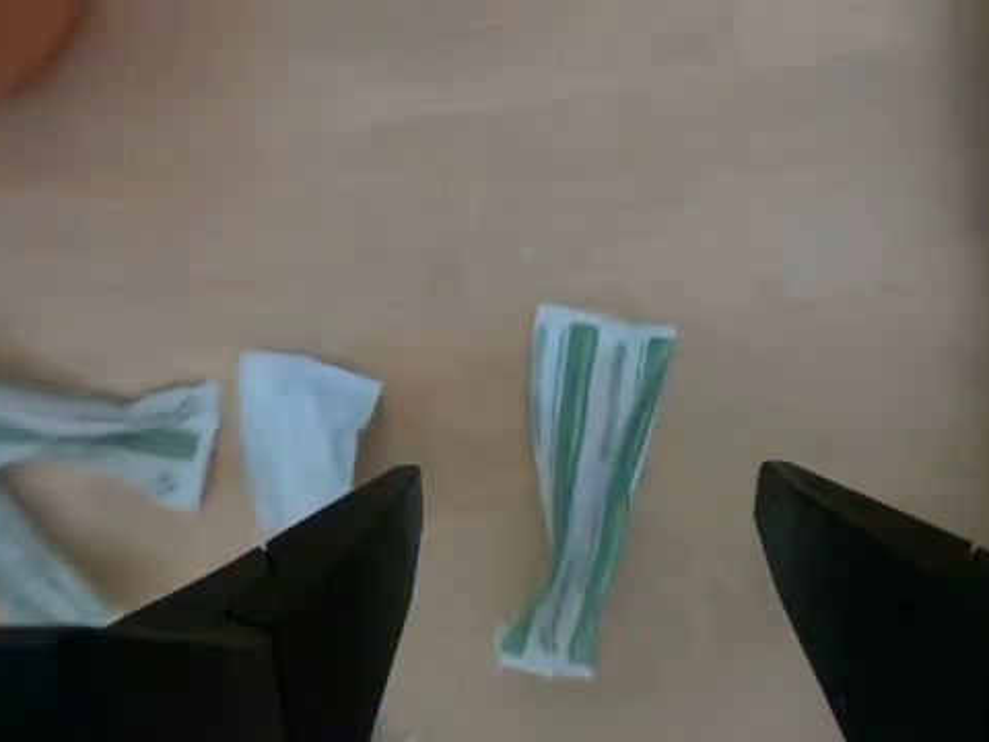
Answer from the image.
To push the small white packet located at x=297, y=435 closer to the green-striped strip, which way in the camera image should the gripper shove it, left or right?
Right.
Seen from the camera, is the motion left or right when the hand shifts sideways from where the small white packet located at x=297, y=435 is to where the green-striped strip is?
Right.
